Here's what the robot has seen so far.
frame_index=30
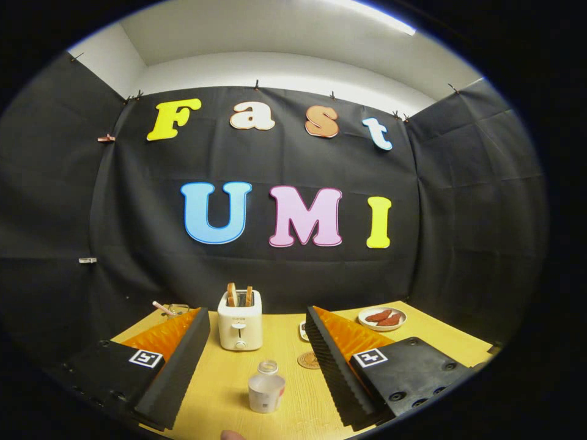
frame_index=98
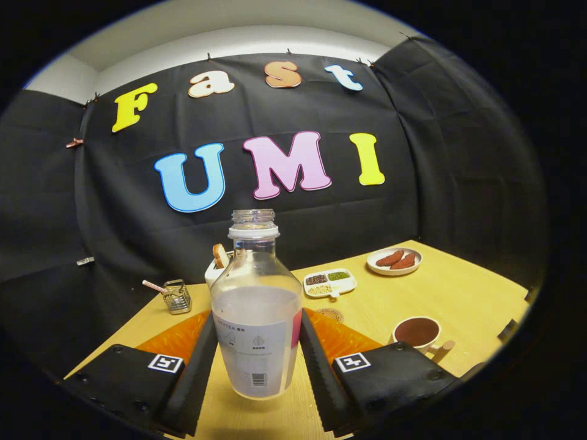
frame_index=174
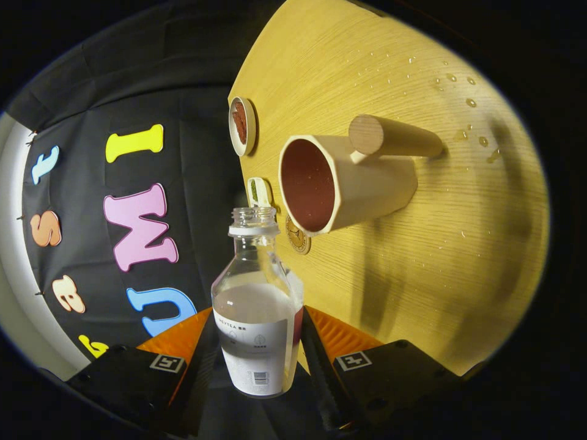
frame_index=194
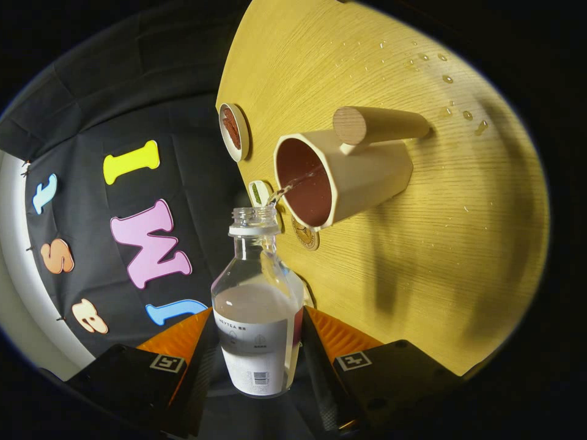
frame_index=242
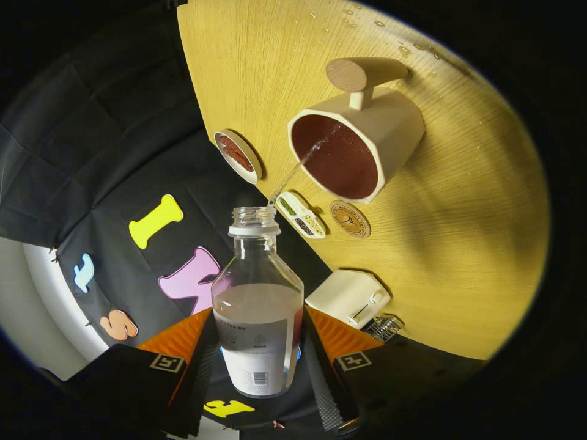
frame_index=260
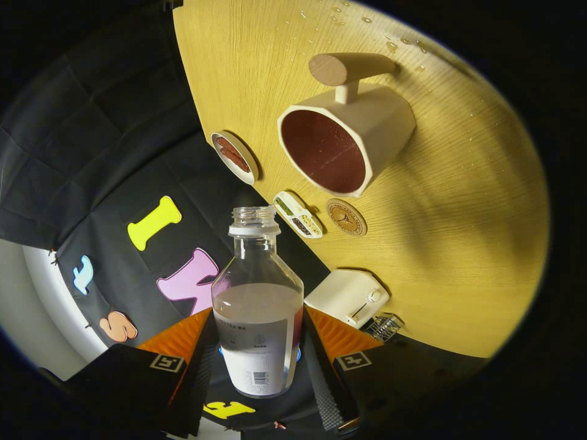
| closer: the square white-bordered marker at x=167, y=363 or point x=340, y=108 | the square white-bordered marker at x=167, y=363 |
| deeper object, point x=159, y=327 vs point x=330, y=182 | point x=159, y=327 |
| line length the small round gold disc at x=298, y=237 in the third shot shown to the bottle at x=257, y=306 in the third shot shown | 31cm |
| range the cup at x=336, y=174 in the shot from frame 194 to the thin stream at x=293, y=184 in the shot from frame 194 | 7cm |
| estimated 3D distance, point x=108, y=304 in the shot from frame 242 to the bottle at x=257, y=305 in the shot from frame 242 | 113cm |
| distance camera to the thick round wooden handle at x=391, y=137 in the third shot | 8cm |
